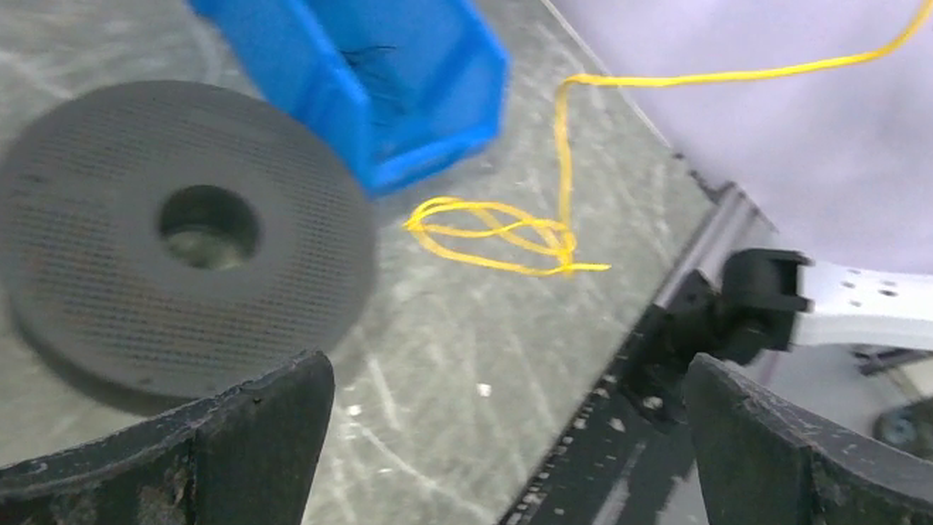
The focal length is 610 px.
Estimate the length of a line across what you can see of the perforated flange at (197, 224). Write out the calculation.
True size ≈ 19.3 cm
Edge pixels: (12, 300), (343, 165)
Size in pixels = √((343 − 12)² + (300 − 165)²) = 357 px
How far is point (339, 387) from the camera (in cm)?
42.5
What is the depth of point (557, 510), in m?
0.483
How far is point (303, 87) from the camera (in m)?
0.419
